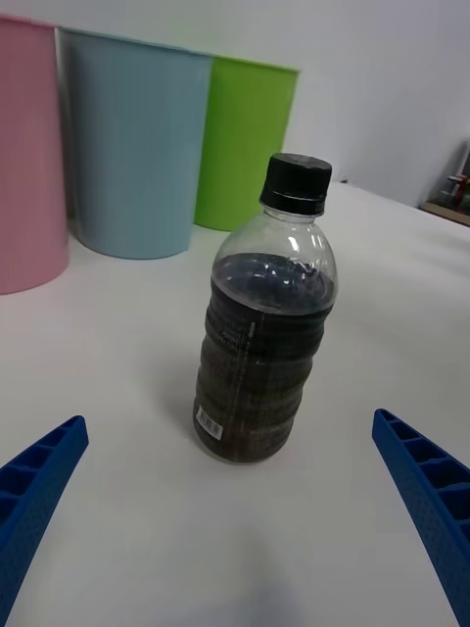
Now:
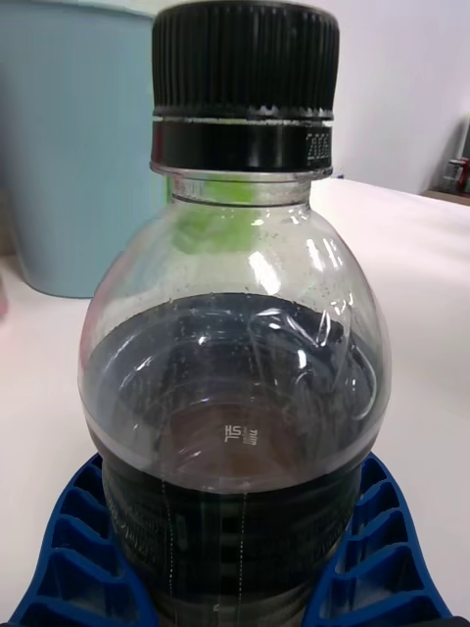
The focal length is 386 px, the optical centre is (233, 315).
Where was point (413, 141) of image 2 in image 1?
[416, 156]
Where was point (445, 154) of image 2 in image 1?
[445, 170]
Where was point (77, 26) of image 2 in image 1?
[157, 61]
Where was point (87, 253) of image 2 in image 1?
[137, 224]
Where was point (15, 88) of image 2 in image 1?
[105, 98]
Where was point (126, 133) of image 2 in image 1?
[179, 137]
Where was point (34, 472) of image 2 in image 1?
[107, 363]
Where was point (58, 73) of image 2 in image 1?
[138, 91]
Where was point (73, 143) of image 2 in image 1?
[140, 141]
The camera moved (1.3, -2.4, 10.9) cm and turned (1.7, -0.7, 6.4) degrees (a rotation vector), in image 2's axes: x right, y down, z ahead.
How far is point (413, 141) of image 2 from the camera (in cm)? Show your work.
In image 1: (416, 156)
Lens distortion: small
Corrected for the turn = (416, 156) rotated by (-1.7, 0.7, -6.4) degrees = (401, 149)
Shift in x = 401 − 413 = -12 px
Pixels from centre = 401 − 233 = 168 px
Depth = (focal length × move right − pixels from centre × move ahead) / shift = (386 × 1.3 − 168 × 10.9) / (-12) = (501.8 − 1831.2) / (-12) = -1329.4 / (-12) = 110.8 cm
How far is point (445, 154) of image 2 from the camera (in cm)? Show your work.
In image 1: (445, 170)
Lens distortion: small
Corrected for the turn = (445, 170) rotated by (-1.7, 0.7, -6.4) degrees = (432, 159)
Shift in x = 432 − 445 = -13 px
Pixels from centre = 432 − 233 = 199 px
Depth = (focal length × move right − pixels from centre × move ahead) / shift = (386 × 1.3 − 199 × 10.9) / (-13) = (501.8 − 2169.1) / (-13) = -1667.3 / (-13) = 128.3 cm
